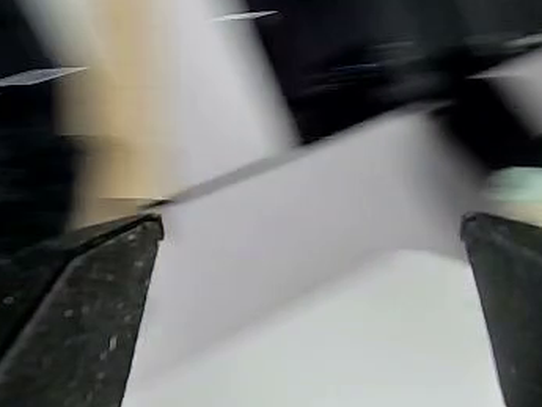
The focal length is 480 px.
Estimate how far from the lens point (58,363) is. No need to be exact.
Estimated at 7cm.
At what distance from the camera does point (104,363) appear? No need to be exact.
8cm, roughly.
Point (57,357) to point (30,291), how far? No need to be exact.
Looks like 1cm.
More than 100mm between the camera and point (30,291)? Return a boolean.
false
